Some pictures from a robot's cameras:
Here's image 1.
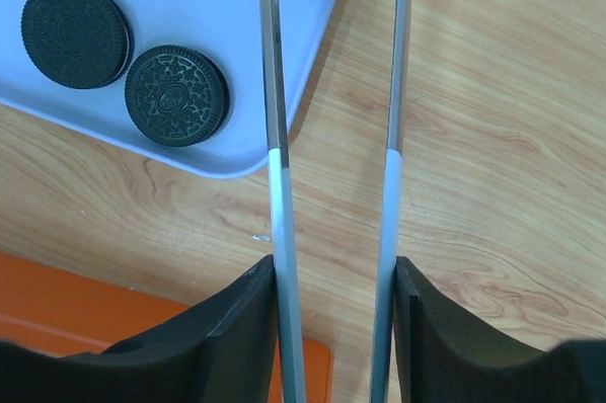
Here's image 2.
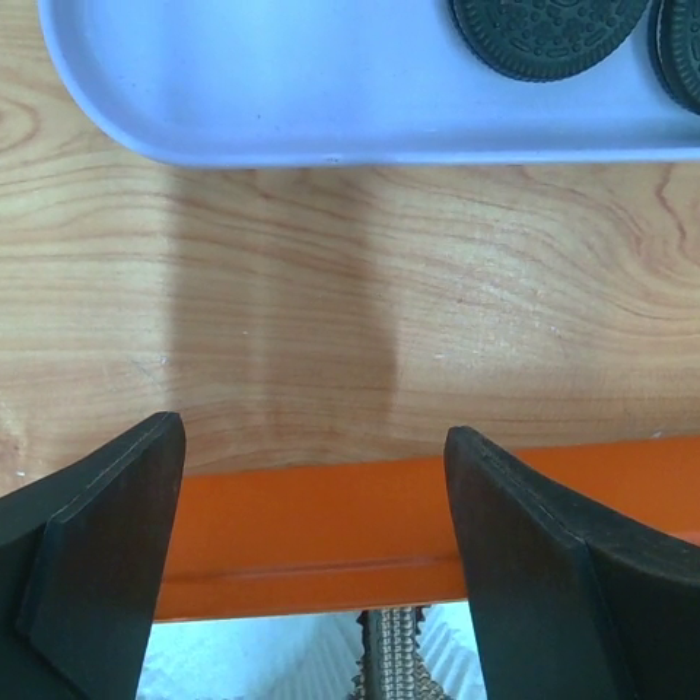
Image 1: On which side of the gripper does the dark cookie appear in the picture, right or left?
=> left
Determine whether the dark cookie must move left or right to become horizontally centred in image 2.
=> left
